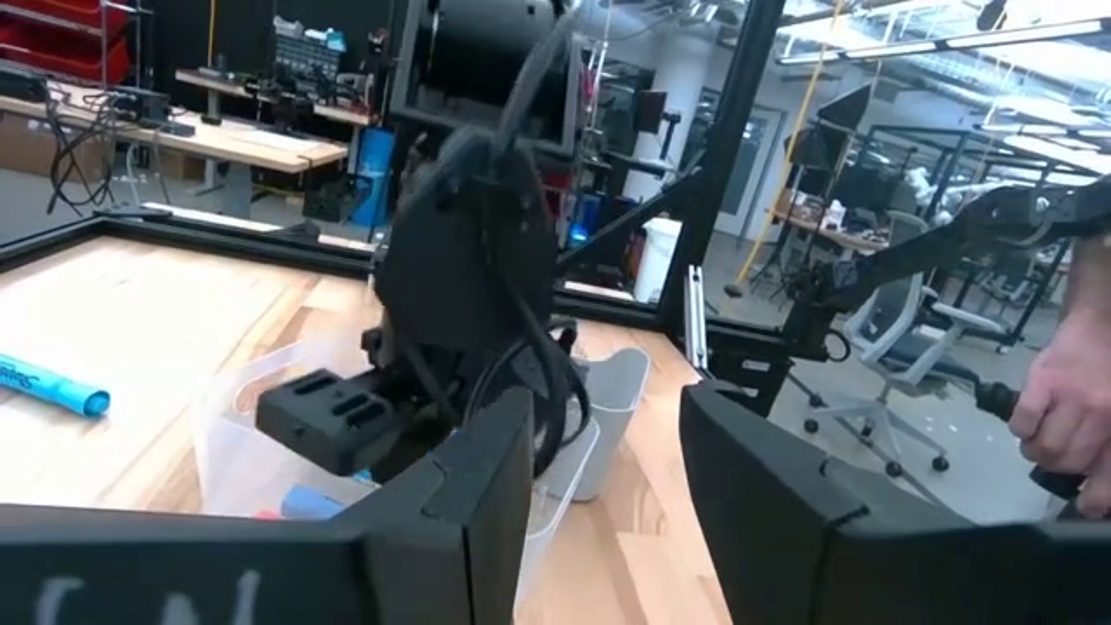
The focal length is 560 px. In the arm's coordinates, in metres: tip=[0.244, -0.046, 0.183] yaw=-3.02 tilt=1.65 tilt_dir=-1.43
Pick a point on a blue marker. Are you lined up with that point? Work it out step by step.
Blue marker: at (91, 405)
Going straight down, the gripper lands: below the image
Offset right in the image ≈ -0.278 m
Offset up in the image ≈ 0.231 m
Image right, in the arm's axes = (cos(yaw), sin(yaw)) = (cos(-3.02), sin(-3.02)) = (-0.993, -0.121)
Image up, in the arm's axes = (-sin(yaw), cos(yaw)) = (0.121, -0.993)
Move = offset right × image right + offset up × image up = -0.278 × (-0.993, -0.121) + 0.231 × (0.121, -0.993) = (0.304, -0.196) m
New position = tip + move = (0.244, -0.046) + (0.304, -0.196) = (0.548, -0.242) m
Distance to move = √(0.304² + (-0.196)²) = 0.362 m
Lined up (within 0.02 m)? 0.362 ≥ 0.02, so no
